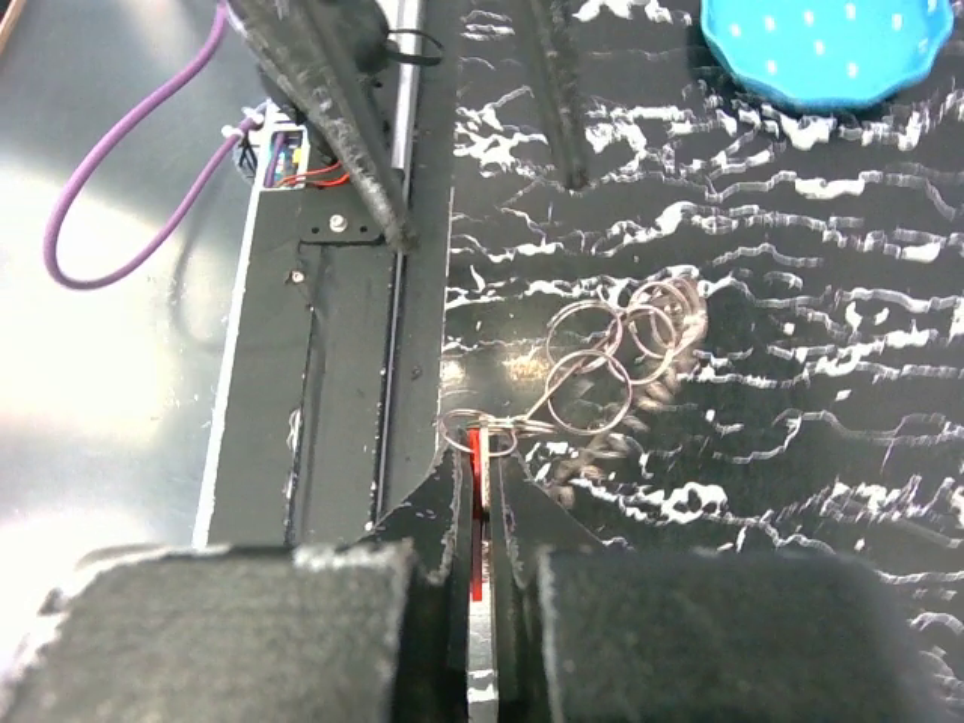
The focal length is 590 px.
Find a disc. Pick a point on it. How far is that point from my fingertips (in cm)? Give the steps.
Where the fingertips would meet: at (480, 444), depth ~ 14.9 cm
Disc: at (821, 45), depth ~ 48.4 cm
Forward = object depth - fingertip depth = 48.4 - 14.9 = 33.5 cm
Right of the fingertips ~ 27.9 cm
Down from the fingertips ~ -28.7 cm
Distance = sqrt(forward**2 + right**2 + down**2) = sqrt(33.5**2 + 27.9**2 + (-28.7)**2) = 52.2 cm
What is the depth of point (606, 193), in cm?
47.4
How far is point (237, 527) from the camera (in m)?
0.420
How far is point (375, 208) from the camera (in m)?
0.126
